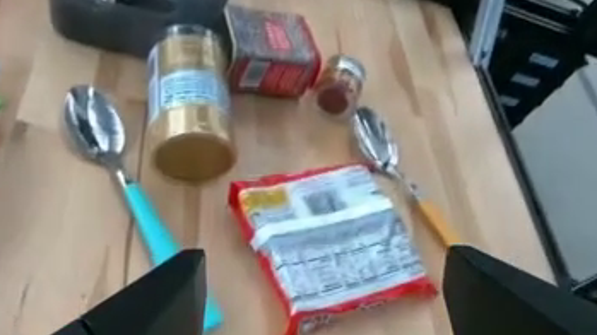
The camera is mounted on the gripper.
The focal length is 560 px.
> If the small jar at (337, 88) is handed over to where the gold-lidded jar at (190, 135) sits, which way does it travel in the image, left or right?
left
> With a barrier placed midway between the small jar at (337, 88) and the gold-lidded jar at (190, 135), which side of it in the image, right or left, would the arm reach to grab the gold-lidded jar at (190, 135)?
left
